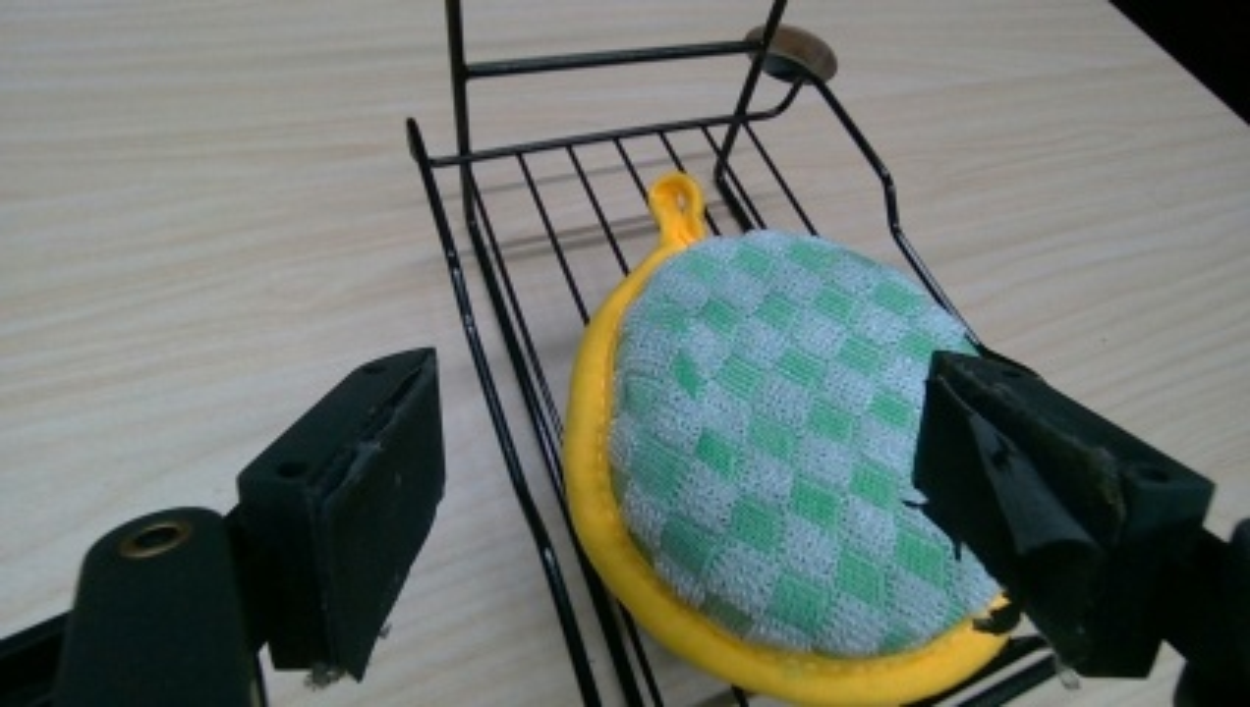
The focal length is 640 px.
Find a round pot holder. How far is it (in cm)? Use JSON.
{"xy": [770, 552], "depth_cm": 13.2}
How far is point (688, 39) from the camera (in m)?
0.321
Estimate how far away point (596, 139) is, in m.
0.227
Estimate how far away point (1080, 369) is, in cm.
25.0
